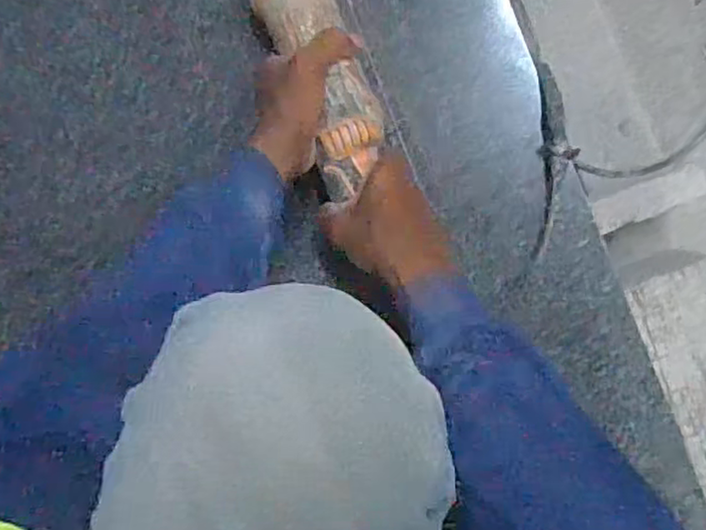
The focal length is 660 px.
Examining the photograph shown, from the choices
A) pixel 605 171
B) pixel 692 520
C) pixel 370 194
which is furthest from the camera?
pixel 605 171

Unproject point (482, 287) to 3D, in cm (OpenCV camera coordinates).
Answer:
(11.8, 1.9, 60.2)

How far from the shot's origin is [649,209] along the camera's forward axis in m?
0.620

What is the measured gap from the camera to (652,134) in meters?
0.706

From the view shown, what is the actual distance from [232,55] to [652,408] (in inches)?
20.01

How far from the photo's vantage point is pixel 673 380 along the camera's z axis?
1.993 feet

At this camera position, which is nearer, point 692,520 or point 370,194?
point 370,194

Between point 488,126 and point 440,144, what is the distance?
4.7 centimetres

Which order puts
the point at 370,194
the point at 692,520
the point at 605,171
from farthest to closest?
1. the point at 605,171
2. the point at 692,520
3. the point at 370,194

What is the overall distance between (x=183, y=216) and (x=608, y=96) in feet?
1.542

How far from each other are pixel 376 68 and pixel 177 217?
0.767 feet

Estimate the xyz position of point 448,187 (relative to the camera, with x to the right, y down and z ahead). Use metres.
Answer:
(0.089, -0.073, 0.608)

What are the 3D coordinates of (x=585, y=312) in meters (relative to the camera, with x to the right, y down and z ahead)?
(0.211, 0.042, 0.597)

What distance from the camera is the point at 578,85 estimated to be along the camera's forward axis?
71.5cm

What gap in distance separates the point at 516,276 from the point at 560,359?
0.083 metres

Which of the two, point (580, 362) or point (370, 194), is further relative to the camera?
point (580, 362)

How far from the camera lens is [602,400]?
0.592 metres

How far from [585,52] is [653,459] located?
0.426 m

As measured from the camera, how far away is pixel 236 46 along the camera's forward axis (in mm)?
622

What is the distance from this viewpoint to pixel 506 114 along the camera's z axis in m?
0.588

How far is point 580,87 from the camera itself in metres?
0.715

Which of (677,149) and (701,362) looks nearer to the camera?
(701,362)

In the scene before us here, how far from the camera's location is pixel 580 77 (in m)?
0.714
